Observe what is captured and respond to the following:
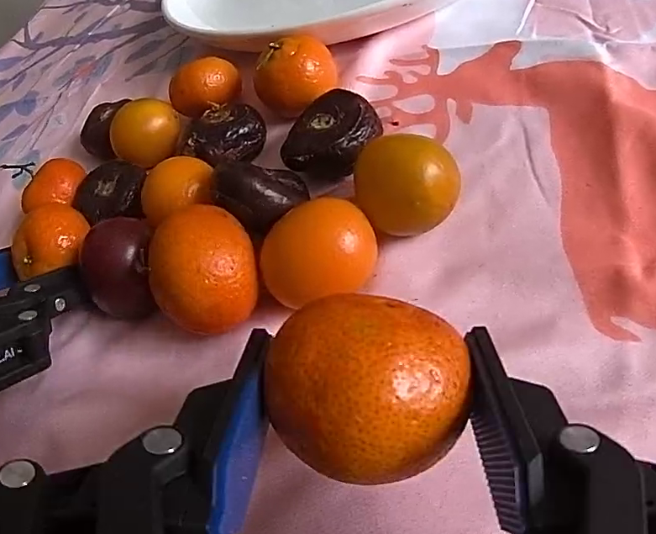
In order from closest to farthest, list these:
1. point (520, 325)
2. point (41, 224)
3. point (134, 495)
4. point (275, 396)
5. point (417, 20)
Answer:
point (134, 495) < point (275, 396) < point (520, 325) < point (41, 224) < point (417, 20)

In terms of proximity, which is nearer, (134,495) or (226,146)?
(134,495)

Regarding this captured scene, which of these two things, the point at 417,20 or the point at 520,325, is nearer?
the point at 520,325

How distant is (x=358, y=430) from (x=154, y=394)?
0.365ft

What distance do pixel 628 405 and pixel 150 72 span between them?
331 millimetres

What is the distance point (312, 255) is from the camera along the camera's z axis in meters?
0.16

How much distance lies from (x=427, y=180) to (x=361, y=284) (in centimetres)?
4.0

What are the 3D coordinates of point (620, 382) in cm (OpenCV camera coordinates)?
(8.3, 3.5, 12.9)

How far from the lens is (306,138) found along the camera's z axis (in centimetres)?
20.5

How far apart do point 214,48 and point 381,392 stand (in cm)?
28.3

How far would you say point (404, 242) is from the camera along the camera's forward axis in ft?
0.61

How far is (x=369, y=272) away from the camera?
169 millimetres

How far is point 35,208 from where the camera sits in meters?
0.23

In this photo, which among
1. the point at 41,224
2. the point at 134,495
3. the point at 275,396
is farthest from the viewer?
the point at 41,224

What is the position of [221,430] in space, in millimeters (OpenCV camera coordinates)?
(-18, 28, 83)

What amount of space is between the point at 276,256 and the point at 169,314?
0.04 m

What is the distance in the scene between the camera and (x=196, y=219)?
17.1cm

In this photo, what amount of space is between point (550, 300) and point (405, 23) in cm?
18.4

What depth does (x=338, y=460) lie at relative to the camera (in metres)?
0.10

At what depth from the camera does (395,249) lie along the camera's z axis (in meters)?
0.18

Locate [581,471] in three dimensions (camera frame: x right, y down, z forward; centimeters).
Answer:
(3.7, 3.2, 6.7)

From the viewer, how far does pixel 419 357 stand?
97mm

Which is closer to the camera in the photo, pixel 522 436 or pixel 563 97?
pixel 522 436
